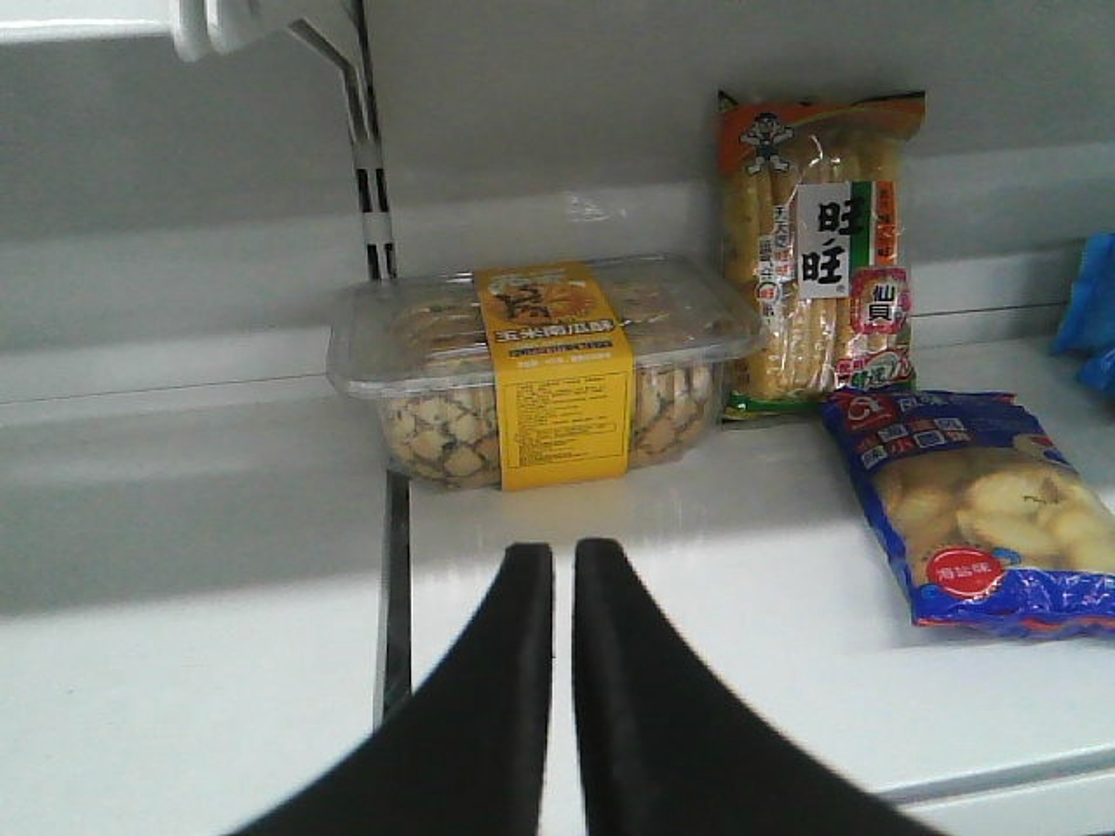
Compared to 12 cm, is the yellow label wider? Yes or no?
Answer:
No
distance from camera to the snack bag near (807, 169)? Use centimeters. Just the number.
Answer:
53
Estimate the true distance between the yellow label near (563, 357) and the snack bag near (807, 169). Use centimeters. Just the number.
Answer:
21
